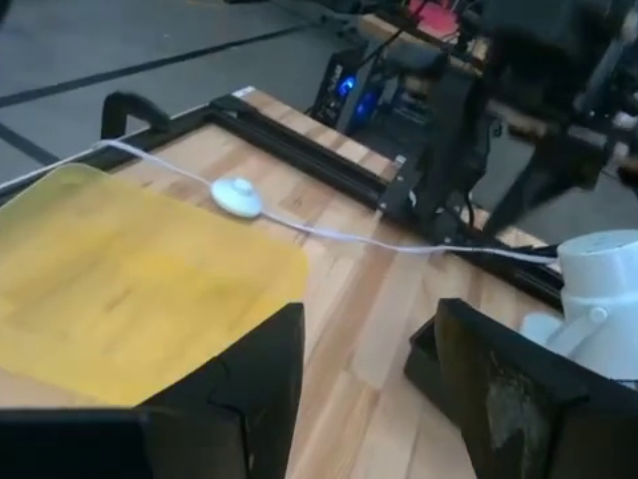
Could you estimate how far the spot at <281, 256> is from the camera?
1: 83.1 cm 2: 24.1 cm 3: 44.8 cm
3: 44.8 cm

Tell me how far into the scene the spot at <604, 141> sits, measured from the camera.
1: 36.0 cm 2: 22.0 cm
2: 22.0 cm

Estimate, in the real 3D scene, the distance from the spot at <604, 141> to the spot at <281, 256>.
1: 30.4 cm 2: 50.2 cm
1: 30.4 cm

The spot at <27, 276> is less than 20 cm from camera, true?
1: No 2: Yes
1: No

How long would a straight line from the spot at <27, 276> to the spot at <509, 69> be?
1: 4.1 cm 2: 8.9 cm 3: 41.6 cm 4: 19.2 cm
3: 41.6 cm

